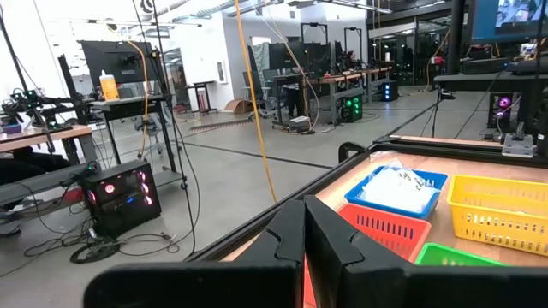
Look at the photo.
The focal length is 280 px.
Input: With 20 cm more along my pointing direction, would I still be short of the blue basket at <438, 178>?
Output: Yes
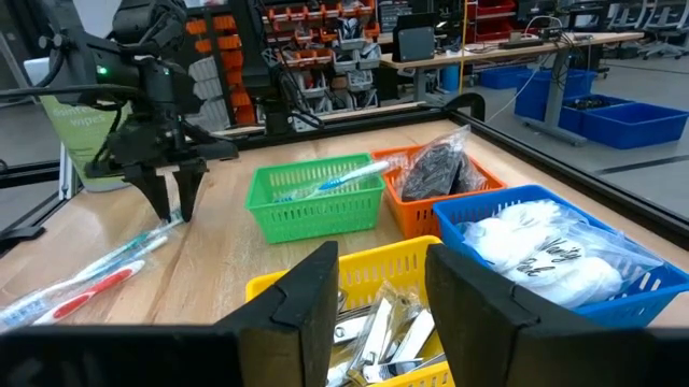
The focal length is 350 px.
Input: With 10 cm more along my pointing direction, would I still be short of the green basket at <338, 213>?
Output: Yes
